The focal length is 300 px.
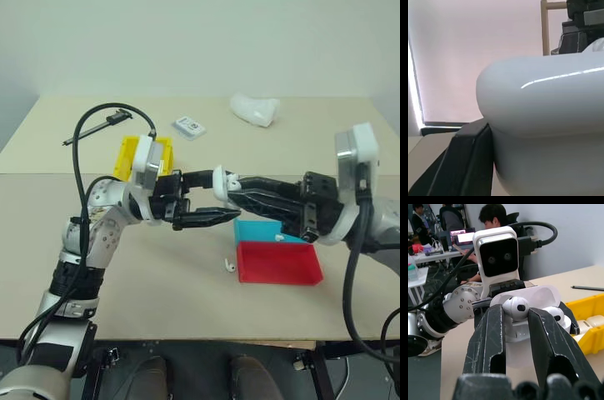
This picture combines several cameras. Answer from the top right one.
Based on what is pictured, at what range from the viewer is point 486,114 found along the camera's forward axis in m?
0.082

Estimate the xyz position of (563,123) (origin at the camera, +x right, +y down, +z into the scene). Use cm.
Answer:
(1.5, 0.7, 7.6)

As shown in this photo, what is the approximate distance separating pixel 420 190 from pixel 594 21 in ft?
0.413

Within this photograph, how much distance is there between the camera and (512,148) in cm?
8.8

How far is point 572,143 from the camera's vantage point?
8.5cm

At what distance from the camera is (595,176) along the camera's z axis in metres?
0.089

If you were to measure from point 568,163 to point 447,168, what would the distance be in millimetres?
36

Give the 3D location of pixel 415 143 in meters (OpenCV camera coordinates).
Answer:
(-0.216, 0.111, 0.737)

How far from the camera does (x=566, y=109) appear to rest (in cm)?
7.4

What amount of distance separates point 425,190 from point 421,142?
0.703m

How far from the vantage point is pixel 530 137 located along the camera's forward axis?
85mm

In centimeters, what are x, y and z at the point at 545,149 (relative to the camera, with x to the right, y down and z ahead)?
(1.2, 1.5, 8.7)

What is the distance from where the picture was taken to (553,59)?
0.082 m

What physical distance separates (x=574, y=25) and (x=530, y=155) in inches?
3.83

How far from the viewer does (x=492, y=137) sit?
9.5cm

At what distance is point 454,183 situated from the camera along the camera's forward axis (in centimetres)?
6.7
